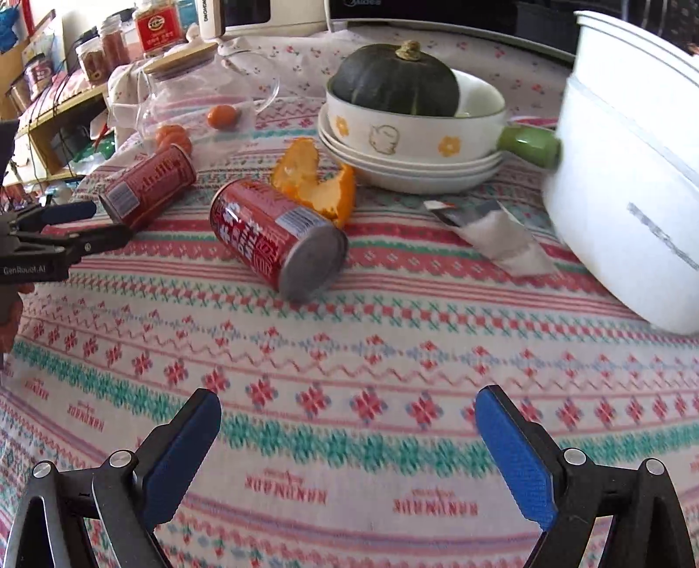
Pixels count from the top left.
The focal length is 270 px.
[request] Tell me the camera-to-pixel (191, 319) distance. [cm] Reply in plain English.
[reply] Around 18.4 centimeters.
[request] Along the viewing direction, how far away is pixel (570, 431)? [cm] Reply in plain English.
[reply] That's 12.6 centimeters.
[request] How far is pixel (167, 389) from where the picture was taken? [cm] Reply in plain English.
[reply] Roughly 15.2 centimeters from the viewpoint.
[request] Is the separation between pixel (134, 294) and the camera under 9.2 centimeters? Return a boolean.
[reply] false
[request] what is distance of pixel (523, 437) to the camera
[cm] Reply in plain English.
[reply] 7.1 centimeters or so.
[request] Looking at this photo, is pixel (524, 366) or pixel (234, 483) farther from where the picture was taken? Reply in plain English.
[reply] It would be pixel (524, 366).
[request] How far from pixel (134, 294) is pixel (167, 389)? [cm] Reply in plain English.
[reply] About 9.6 centimeters, straight-line.
